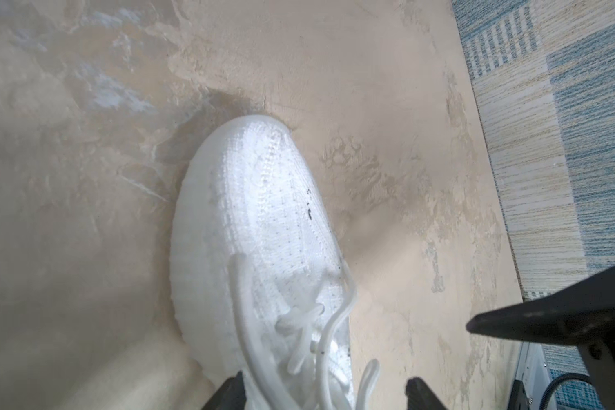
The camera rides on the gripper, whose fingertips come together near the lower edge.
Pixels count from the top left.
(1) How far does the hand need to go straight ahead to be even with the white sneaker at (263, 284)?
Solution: 3.3 cm.
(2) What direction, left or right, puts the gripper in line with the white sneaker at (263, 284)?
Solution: Left.
